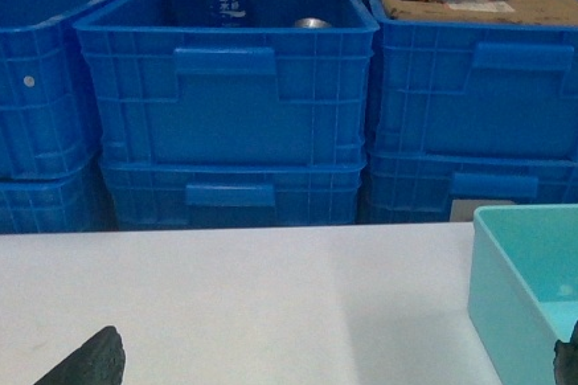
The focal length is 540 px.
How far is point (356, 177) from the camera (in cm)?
63.3
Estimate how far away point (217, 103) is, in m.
0.582
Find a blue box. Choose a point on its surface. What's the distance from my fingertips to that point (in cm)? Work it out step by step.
Where the fingertips would meet: at (348, 334), depth ≈ 10.0 cm
Blue box: at (269, 93), depth ≈ 57.6 cm
Ahead = object depth - fingertip depth = 57.6 - 10.0 = 47.6 cm
Right of the fingertips ≈ -4.4 cm
Down from the fingertips ≈ -15.2 cm
Straight-line distance = √(ahead² + right² + down²) = √(47.6² + (-4.4)² + (-15.2)²) = 50.2 cm
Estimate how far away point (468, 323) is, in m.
0.467
